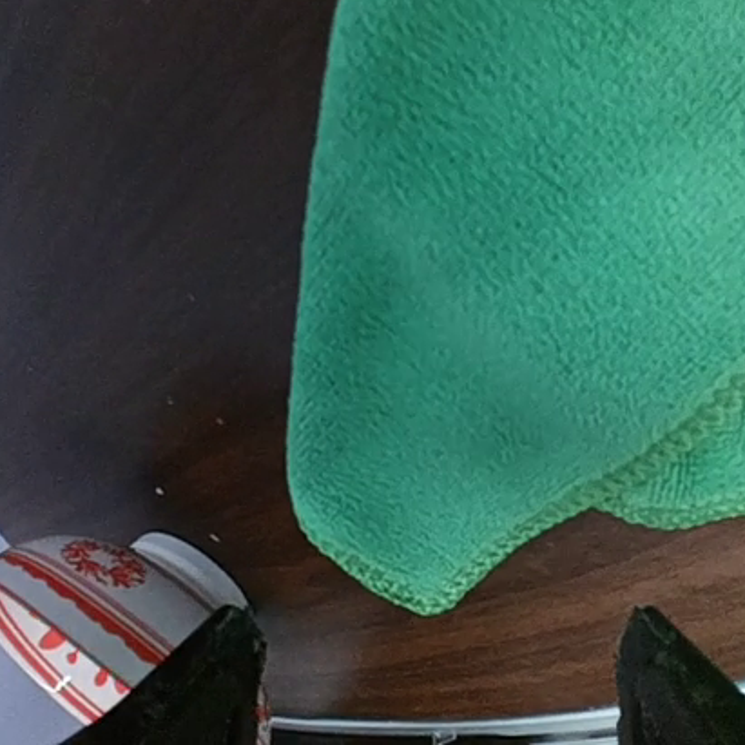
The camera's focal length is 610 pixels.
Operator: Which side of the green towel at (649,232) do I nudge, right or left, so it ends up farther from the middle of the image?
Robot: Left.
Operator: Pushing the green towel at (649,232) from its left side in the image, would it travel toward the edge or the middle of the photo?
Robot: The edge.
